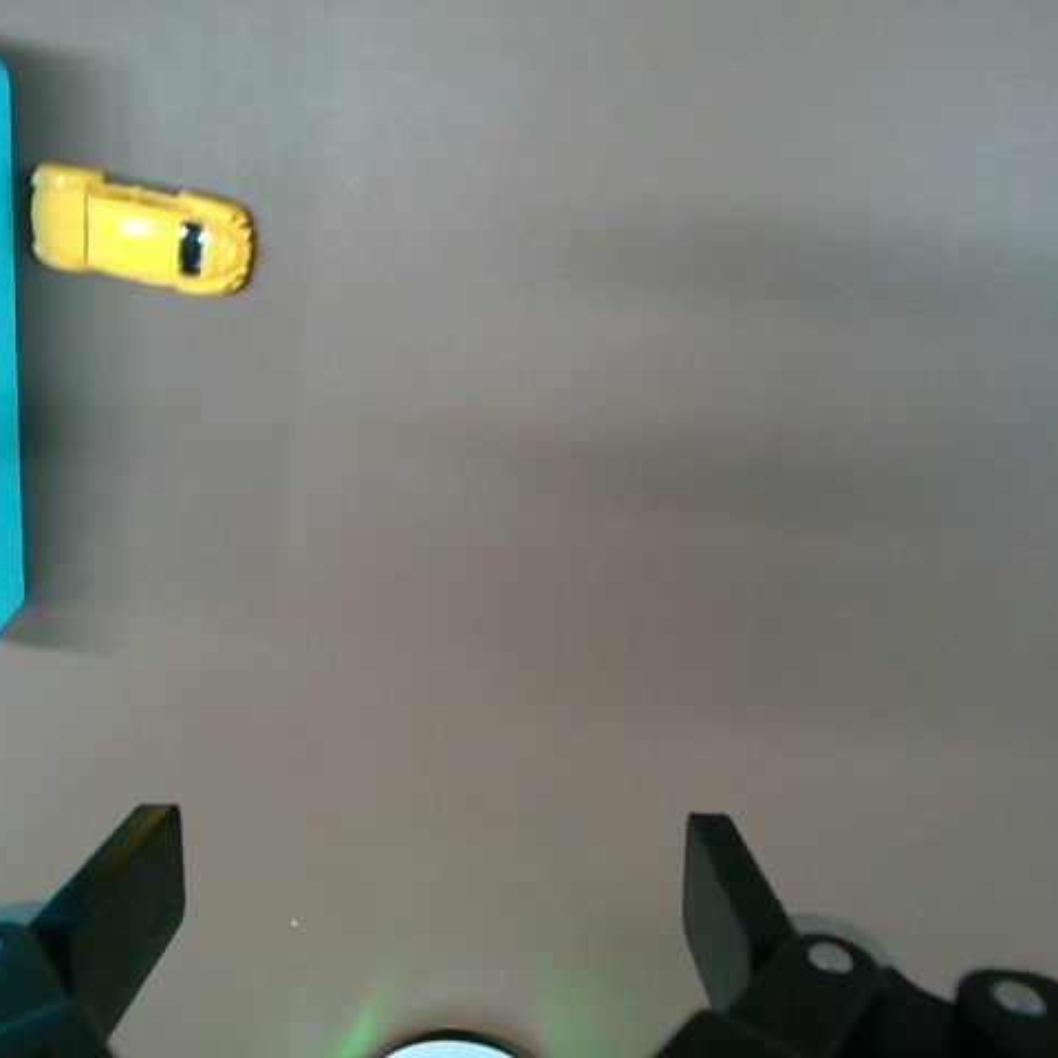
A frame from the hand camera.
Without touching the camera, which way should the yellow beetle car be moved sideways so that it's centred horizontally in the frame? right
Does the width of the yellow beetle car fall short of 0.07 metres? (yes/no) Yes
